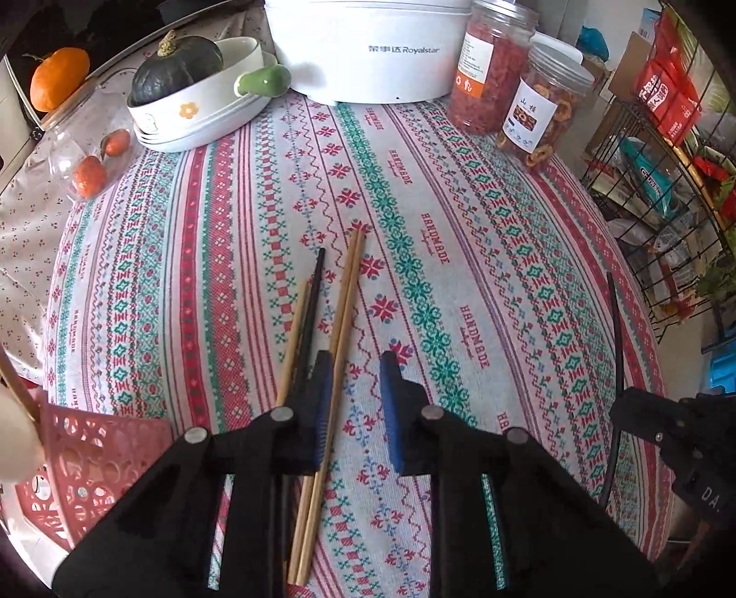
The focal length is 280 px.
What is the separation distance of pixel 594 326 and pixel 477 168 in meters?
0.161

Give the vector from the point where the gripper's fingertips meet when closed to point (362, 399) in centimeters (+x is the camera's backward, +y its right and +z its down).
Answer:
(-1.4, 0.4, 2.5)

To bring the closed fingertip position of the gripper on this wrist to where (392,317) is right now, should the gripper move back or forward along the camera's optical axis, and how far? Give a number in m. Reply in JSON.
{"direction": "forward", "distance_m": 0.032}

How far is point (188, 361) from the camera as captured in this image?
0.150 metres

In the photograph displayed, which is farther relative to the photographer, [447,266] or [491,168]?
[491,168]

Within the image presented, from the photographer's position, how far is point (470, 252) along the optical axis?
0.588ft

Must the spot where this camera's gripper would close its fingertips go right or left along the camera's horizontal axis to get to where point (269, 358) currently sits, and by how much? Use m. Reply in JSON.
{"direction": "left", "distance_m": 0.049}

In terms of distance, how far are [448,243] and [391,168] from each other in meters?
0.078

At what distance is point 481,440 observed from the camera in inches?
2.62

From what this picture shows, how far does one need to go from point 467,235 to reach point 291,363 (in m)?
0.141

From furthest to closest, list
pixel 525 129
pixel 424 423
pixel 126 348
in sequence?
pixel 525 129 → pixel 126 348 → pixel 424 423

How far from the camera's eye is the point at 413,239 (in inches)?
7.21

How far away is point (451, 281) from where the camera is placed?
0.171 m

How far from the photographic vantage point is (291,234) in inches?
7.26

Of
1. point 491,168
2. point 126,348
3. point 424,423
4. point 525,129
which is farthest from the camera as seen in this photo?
point 491,168

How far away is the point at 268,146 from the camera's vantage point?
22.0 cm

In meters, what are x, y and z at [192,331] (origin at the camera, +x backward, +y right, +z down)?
(-0.158, -0.103, 0.027)

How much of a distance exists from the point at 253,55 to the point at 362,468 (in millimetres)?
325

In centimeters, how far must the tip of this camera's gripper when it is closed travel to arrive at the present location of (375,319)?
3.8

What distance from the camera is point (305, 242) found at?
7.19 inches

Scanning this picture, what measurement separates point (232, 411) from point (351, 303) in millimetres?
94

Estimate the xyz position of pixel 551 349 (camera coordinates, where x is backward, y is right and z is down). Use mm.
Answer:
(-151, 129, 40)

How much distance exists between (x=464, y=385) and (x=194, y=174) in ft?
0.876

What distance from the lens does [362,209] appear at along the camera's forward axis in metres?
0.192

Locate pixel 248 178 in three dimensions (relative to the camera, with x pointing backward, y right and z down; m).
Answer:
(-0.206, -0.087, -0.090)

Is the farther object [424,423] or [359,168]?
[359,168]
